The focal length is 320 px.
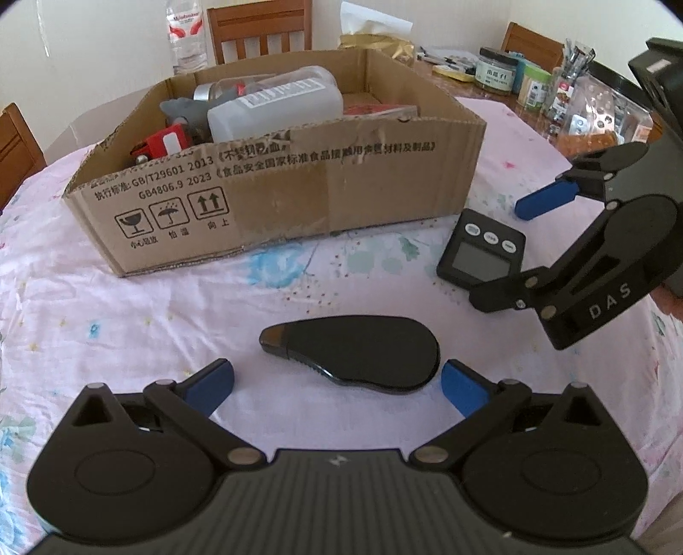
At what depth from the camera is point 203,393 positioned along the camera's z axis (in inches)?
4.29

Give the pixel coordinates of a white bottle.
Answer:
[278, 109]

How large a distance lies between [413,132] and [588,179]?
0.121 metres

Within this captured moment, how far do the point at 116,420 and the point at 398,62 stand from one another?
0.328m

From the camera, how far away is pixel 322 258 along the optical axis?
0.190 meters

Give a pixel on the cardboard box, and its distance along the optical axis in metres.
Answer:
(273, 197), 0.165 metres

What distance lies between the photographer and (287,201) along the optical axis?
0.169m

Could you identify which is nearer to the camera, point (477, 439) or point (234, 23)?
point (477, 439)

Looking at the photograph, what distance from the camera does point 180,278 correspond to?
18.1 centimetres

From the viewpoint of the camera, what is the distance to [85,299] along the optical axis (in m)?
0.171

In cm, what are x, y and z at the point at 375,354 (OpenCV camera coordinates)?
(1.7, 3.1, 14.3)

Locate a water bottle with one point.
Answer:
(185, 33)

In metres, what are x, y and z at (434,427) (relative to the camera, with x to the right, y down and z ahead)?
(0.045, 0.065, 0.132)

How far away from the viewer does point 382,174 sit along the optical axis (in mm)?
168

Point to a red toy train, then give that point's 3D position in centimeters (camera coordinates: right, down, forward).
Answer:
(159, 142), at (-12.7, -10.3, 18.5)

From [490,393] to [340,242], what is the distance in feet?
0.434

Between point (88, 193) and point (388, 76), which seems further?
point (388, 76)

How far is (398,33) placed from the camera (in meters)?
0.388

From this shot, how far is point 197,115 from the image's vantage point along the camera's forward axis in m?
0.223

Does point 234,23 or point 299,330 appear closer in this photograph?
point 299,330

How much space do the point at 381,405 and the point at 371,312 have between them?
52 mm
